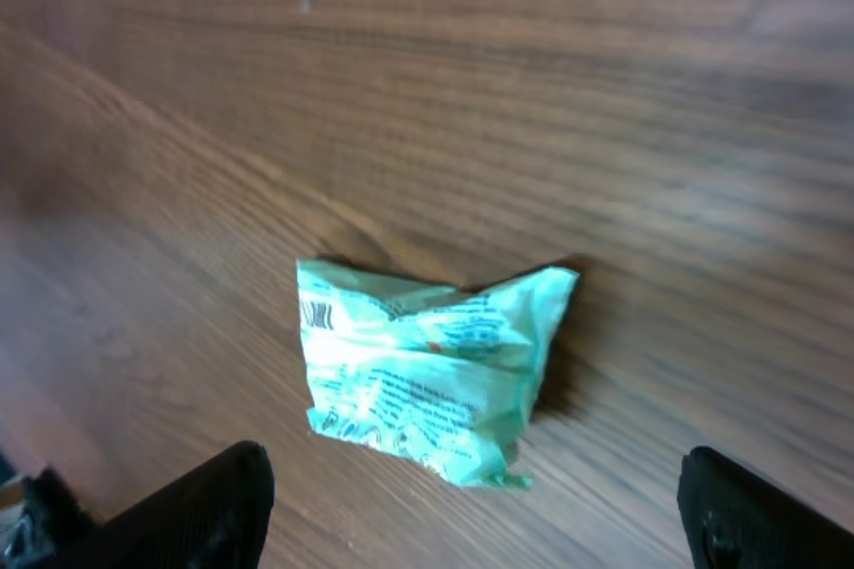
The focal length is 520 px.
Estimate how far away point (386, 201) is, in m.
0.201
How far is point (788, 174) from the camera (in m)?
0.132
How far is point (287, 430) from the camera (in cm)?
26.4
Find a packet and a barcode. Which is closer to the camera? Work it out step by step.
Packet: pixel (426, 353), depth ≈ 16.7 cm
Barcode: pixel (317, 310), depth ≈ 19.3 cm
Comparison: 16.7 < 19.3
Closer: packet
